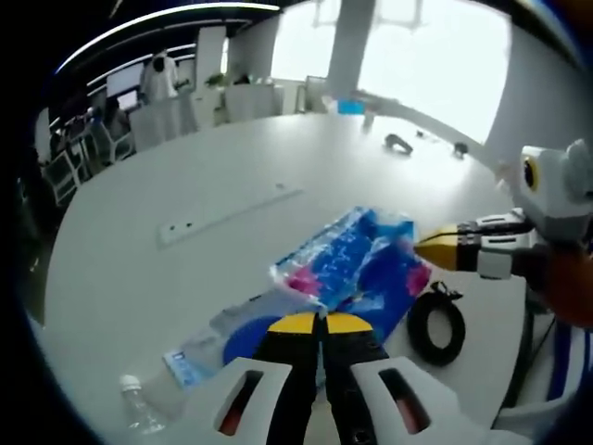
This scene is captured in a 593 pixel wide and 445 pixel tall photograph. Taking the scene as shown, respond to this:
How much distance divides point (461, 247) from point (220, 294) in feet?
0.872

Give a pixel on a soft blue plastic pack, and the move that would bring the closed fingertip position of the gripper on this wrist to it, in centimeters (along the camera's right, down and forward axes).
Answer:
[358,269], offset (3.6, -1.8, 2.4)

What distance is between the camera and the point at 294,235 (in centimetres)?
31.0

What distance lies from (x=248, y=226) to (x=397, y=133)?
41.34 inches

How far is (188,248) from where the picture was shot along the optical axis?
10.19 inches

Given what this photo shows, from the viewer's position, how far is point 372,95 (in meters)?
1.980

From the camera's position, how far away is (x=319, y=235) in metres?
0.180

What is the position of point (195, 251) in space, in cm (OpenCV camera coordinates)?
(-18.2, 3.6, 25.8)

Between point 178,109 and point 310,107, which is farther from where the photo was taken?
point 310,107

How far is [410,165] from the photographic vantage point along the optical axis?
0.621 metres

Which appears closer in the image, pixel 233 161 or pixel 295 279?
pixel 295 279

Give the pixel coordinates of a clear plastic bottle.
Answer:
[141,411]

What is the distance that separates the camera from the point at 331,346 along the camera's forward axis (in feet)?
0.236

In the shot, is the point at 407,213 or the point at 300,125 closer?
the point at 407,213

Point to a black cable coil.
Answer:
(436,327)

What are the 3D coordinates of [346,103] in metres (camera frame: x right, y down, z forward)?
(0.258, -1.058, 1.423)

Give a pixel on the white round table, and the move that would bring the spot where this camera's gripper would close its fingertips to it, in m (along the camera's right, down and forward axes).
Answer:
[184,147], offset (-0.444, -0.323, 0.398)

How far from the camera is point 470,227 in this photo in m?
0.148

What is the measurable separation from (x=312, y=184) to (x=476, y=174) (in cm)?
100.7

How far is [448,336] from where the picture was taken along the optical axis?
0.203 m

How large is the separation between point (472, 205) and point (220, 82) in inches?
134.89
